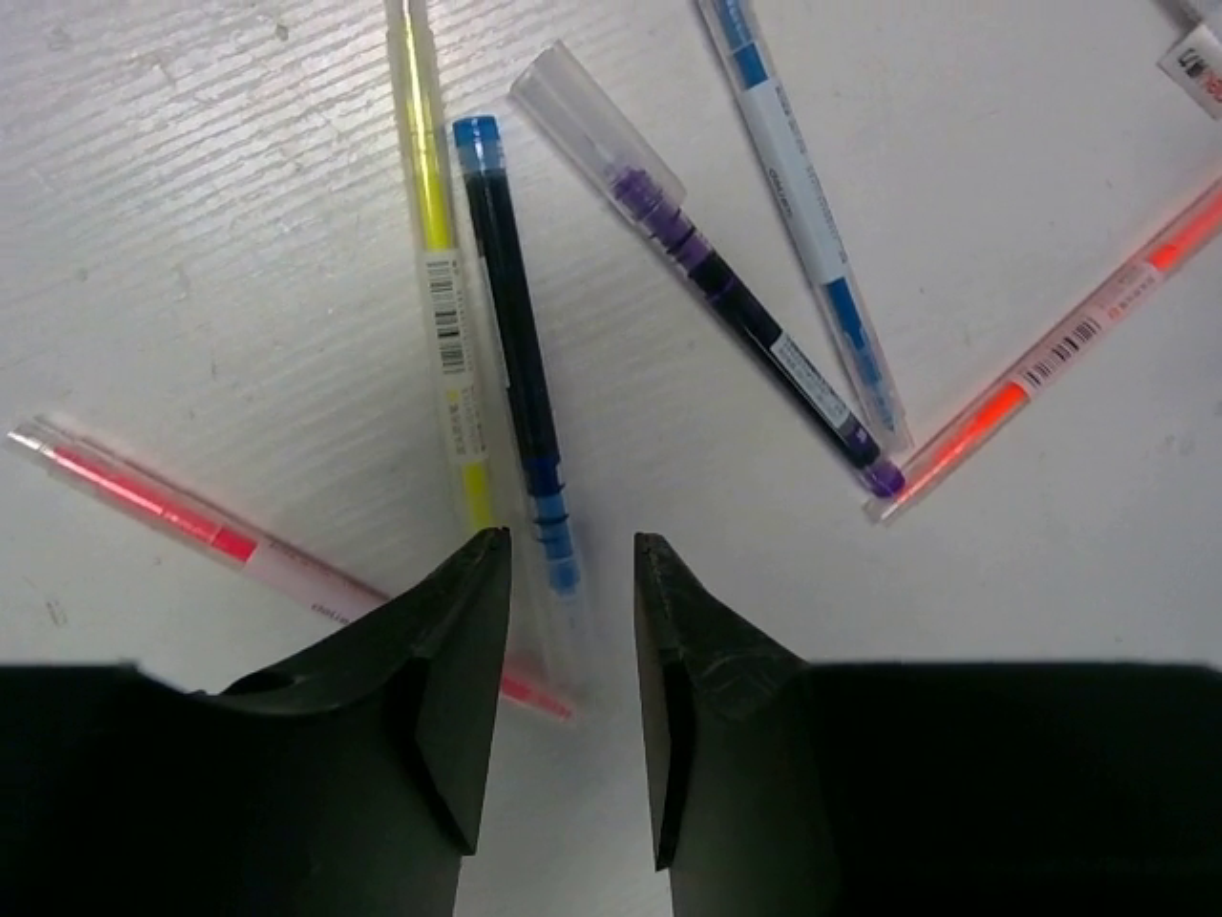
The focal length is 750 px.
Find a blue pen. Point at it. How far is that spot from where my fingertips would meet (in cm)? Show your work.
Where the fingertips would meet: pixel (569, 550), depth ≈ 14.9 cm
Blue pen: pixel (783, 153), depth ≈ 17.6 cm
Ahead = object depth - fingertip depth = 17.6 - 14.9 = 2.7 cm
Right of the fingertips ≈ 4.9 cm
Down from the fingertips ≈ -9.0 cm
Distance = √(ahead² + right² + down²) = √(2.7² + 4.9² + (-9.0)²) = 10.6 cm
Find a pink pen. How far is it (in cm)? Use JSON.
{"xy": [73, 459], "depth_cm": 15.9}
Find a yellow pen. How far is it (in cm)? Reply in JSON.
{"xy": [409, 39], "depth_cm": 15.3}
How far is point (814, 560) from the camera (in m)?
0.21
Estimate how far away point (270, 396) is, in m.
0.17
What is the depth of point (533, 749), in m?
0.21
